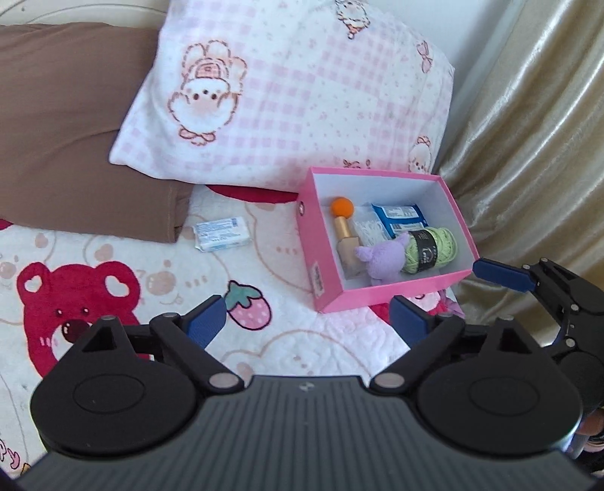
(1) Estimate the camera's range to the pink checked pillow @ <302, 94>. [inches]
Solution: 16.3 in.
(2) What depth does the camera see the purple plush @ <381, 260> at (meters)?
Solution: 0.429 m.
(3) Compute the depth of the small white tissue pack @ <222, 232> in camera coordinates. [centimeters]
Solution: 42.5 cm.
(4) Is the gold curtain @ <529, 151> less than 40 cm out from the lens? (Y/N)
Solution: N.
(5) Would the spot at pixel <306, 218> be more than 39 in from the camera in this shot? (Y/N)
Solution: N.
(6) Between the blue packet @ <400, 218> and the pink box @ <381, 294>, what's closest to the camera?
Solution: The pink box.
